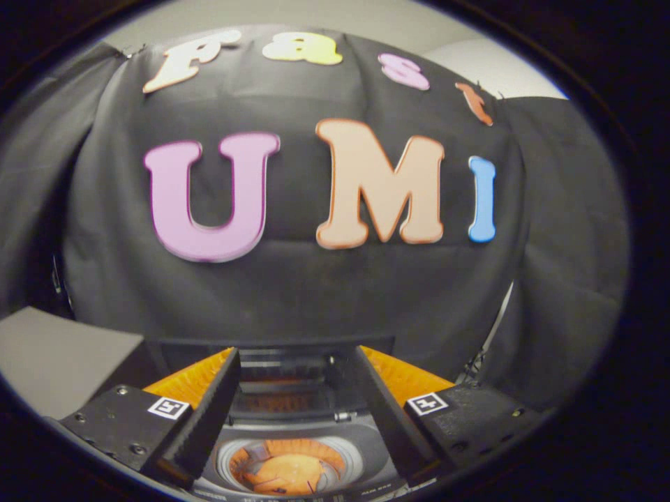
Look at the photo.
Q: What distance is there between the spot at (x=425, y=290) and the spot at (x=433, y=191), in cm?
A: 31.0
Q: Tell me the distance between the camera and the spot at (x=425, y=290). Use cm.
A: 60.8
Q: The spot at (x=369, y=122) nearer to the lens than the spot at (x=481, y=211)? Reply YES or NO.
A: YES.
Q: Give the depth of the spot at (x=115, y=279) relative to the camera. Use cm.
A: 36.5
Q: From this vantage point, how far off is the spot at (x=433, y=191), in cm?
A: 55.4
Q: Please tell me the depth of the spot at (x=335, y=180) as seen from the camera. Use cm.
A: 47.2
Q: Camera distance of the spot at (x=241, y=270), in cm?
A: 45.4
